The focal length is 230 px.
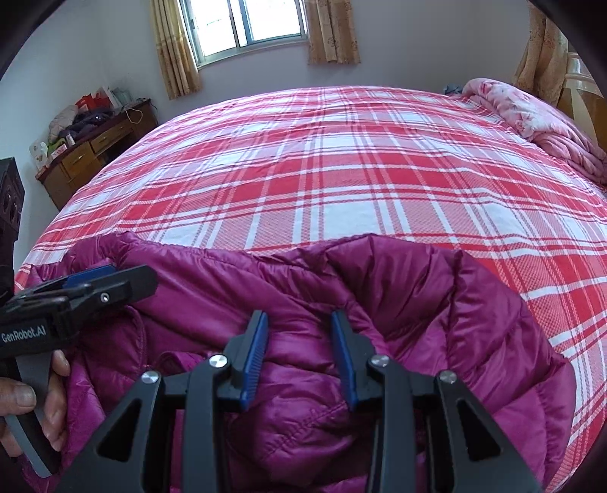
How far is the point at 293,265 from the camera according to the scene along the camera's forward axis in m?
0.13

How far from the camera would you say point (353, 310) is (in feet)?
0.38

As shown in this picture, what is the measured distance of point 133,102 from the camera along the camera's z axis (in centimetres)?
133.7

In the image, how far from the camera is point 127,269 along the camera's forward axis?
0.321 feet

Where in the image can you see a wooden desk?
[90, 151]

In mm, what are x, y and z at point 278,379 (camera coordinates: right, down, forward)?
(-9, 57, 98)

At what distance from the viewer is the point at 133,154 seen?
1.763ft

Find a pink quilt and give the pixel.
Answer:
(538, 117)

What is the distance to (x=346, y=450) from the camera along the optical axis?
0.07 meters

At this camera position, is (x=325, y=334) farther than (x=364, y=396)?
Yes

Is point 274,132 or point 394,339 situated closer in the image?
point 394,339

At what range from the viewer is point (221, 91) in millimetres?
1468

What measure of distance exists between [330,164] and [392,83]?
1680mm

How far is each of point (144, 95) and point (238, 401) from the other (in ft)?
8.29

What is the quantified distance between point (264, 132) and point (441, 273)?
0.38 meters

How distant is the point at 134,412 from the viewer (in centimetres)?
4.8

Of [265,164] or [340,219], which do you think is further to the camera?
[265,164]

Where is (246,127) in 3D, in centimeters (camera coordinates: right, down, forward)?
(-10.5, -27.1, 41.7)

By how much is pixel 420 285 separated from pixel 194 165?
0.34 meters
